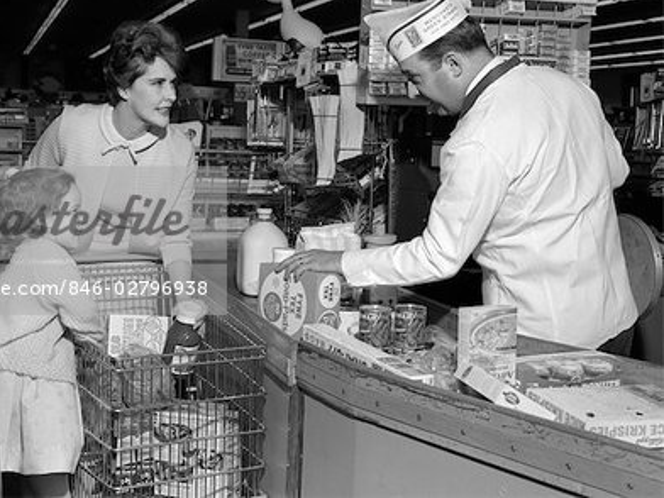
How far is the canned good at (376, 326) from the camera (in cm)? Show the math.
Edges: (374, 304), (374, 346)
Actual size ≈ 10.3 cm
Size in pixels = 346 - 304 = 42 px
Focal length ≈ 880 px
Depth = focal length × actual size / size in pixels = 880 × 10.3 / 42 = 215.8 cm
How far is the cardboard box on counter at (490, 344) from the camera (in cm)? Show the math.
Edges: (504, 305), (504, 381)
Actual size ≈ 15.3 cm
Size in pixels = 381 - 305 = 76 px
Depth = focal length × actual size / size in pixels = 880 × 15.3 / 76 = 177.2 cm
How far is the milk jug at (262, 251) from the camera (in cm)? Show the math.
Edges: (277, 225), (238, 290)
Actual size ≈ 23.8 cm
Size in pixels = √((277 - 238)² + (290 - 225)²) = 76 px
Depth = focal length × actual size / size in pixels = 880 × 23.8 / 76 = 275.6 cm
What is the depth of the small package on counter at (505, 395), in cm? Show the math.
Edges: (464, 368), (554, 420)
Actual size ≈ 19.1 cm
Size in pixels = √((554 - 464)² + (420 - 368)²) = 104 px
Depth = focal length × actual size / size in pixels = 880 × 19.1 / 104 = 161.6 cm
